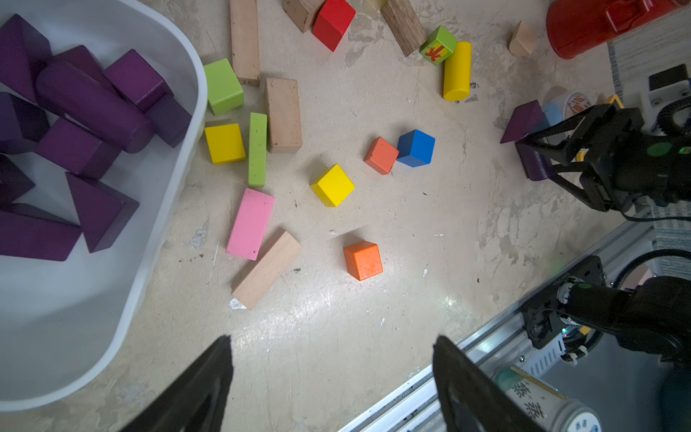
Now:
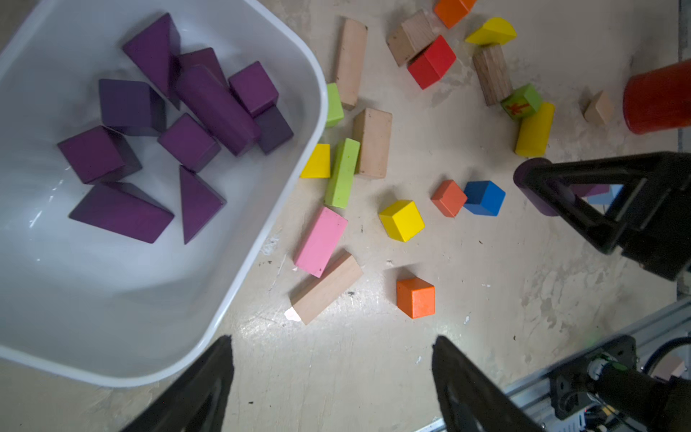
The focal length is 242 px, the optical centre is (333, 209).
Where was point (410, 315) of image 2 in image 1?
[358, 278]
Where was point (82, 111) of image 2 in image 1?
out of view
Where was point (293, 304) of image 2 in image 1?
[232, 292]
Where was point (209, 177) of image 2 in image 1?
[114, 182]
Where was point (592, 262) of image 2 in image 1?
[544, 192]
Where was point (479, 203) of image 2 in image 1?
[409, 154]
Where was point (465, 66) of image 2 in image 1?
[374, 20]
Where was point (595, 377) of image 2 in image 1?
[564, 301]
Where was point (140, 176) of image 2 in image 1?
[34, 194]
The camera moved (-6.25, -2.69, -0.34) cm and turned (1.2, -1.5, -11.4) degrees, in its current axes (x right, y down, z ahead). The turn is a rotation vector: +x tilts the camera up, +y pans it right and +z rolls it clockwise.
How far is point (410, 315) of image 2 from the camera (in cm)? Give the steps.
Match in image 1: (358, 278)
Lens distortion: small
With the camera's turn undone = (358, 278) rotated by (-1.2, 1.5, 11.4) degrees = (350, 288)
Parallax in x = 350 - 410 = -60 px
Pixels from centre = 350 - 333 = 17 px
Depth = (focal length * move right - pixels from centre * move ahead) / parallax = (242 * (-6.25) - 17 * (-0.34)) / (-60) = (-1512.5 - (-5.78)) / (-60) = -1506.72 / (-60) = 25.1 cm
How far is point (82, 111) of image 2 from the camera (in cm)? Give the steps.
Match in image 1: out of view, so can't triangulate
Depth by eye ~ 17.8 cm
